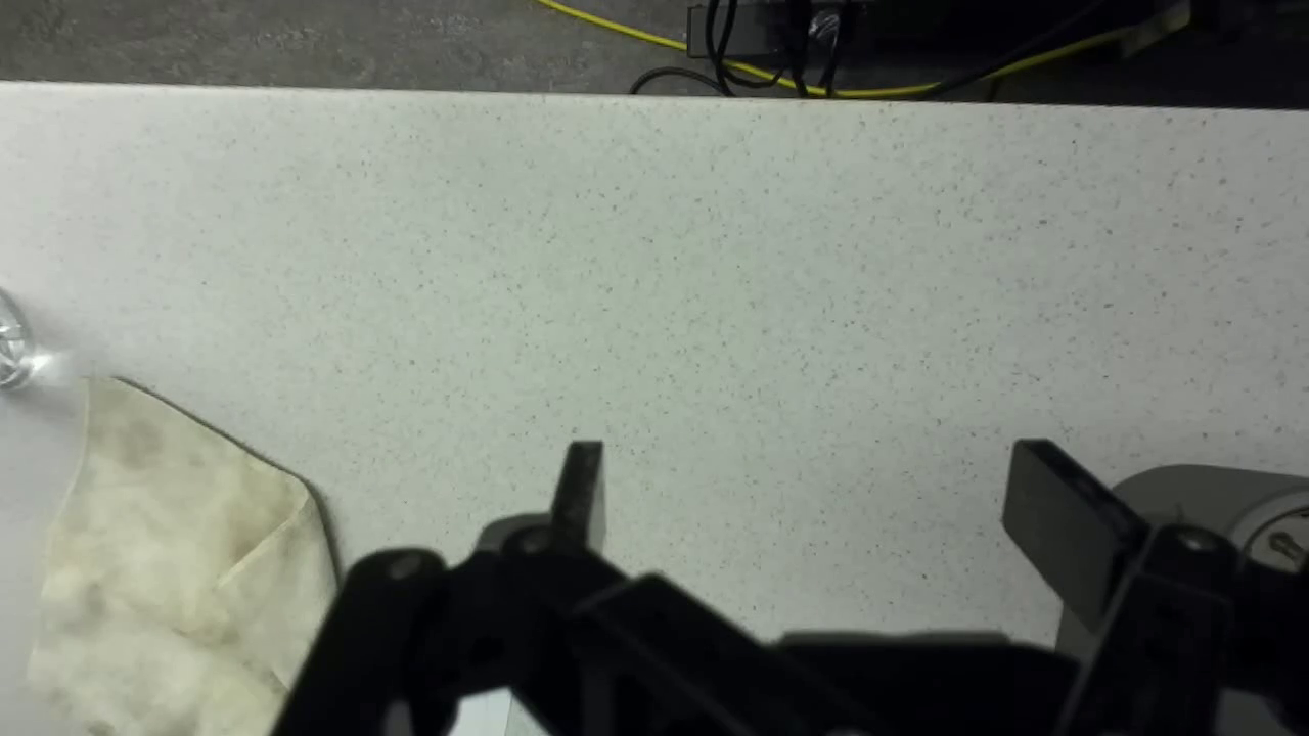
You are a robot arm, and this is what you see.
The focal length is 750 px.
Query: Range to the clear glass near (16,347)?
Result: about 0.524 metres
